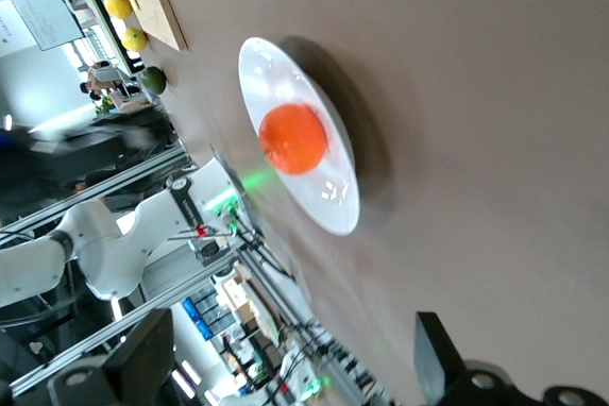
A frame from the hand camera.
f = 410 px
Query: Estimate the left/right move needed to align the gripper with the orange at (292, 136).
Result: left by 17 millimeters
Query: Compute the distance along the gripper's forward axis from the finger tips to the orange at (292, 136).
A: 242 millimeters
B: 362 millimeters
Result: A: 242 millimeters
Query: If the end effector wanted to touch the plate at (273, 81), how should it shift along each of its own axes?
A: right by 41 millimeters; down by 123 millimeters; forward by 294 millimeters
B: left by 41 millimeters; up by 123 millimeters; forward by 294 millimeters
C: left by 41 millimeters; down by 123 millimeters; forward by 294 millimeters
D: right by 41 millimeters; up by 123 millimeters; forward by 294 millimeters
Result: B: left by 41 millimeters; up by 123 millimeters; forward by 294 millimeters
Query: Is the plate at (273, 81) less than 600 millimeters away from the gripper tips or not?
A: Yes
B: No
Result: A: Yes
